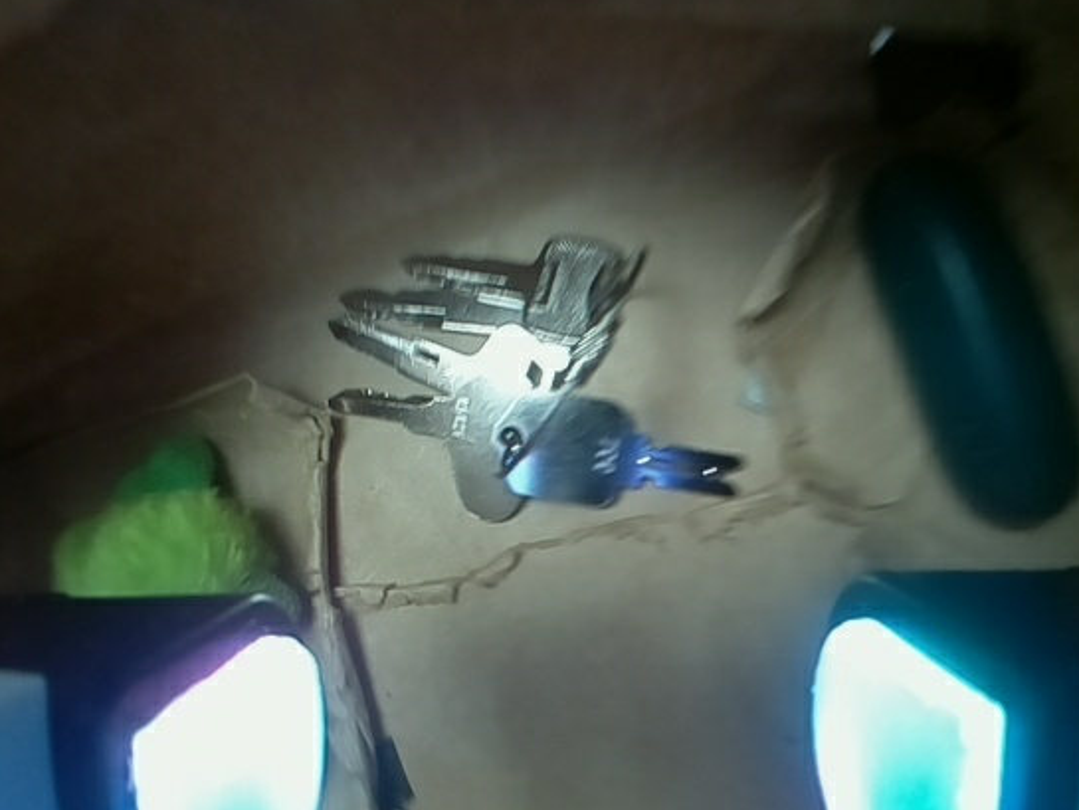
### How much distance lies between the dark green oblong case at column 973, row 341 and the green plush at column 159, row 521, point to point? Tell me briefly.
It comes to 15.6 cm.

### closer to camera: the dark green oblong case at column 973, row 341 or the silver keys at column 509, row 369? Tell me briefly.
Looks like the dark green oblong case.

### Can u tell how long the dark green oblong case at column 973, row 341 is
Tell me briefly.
Around 7.4 cm, longest side.

